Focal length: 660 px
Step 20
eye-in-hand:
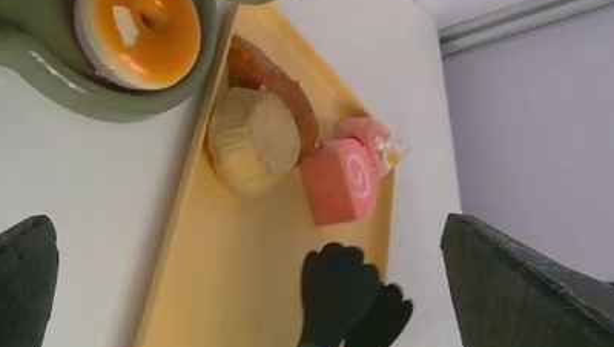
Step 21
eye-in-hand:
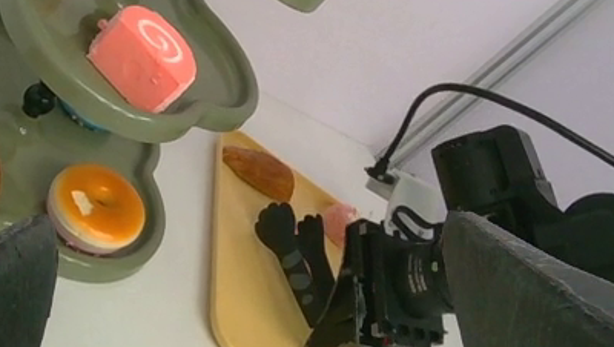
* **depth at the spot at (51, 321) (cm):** 39.9
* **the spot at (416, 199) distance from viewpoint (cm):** 56.5
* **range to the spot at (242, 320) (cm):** 54.0
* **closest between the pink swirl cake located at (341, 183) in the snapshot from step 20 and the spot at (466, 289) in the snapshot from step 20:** spot at (466, 289) in the snapshot from step 20
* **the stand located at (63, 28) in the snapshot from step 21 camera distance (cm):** 36.5
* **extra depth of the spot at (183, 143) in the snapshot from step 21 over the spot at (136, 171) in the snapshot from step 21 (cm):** 10.9
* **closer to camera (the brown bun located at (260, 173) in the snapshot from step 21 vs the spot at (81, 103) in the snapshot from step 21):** spot at (81, 103) in the snapshot from step 21
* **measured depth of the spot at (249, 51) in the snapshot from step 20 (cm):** 42.6
